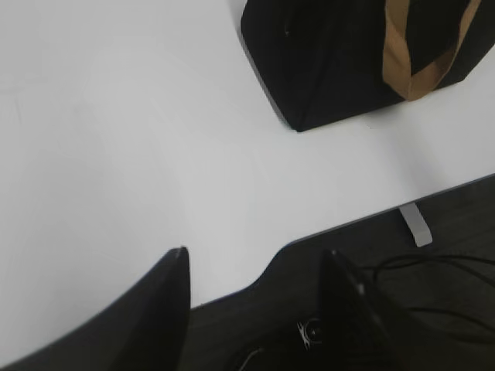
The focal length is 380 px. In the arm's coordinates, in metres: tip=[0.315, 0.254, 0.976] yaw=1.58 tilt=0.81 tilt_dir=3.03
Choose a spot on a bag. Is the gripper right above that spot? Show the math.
Bag: pixel (332, 59)
Going straight down, the gripper lands at: (204, 347)
Error right in the image ≈ 0.086 m
Error up in the image ≈ 0.213 m
Image right, in the arm's axes = (cos(yaw), sin(yaw)) = (cos(1.58), sin(1.58)) = (-0.009, 1.000)
Image up, in the arm's axes = (-sin(yaw), cos(yaw)) = (-1.000, -0.009)
Move = error right · image right + error up · image up = 0.086 · (-0.009, 1.000) + 0.213 · (-1.000, -0.009) = (-0.214, 0.084) m
Goal = tip + move = (0.315, 0.254) + (-0.214, 0.084) = (0.101, 0.338) m
Distance to move = √((-0.214)² + 0.084²) = 0.230 m
Lined up (within 0.02 m)? 0.230 ≥ 0.02, so no
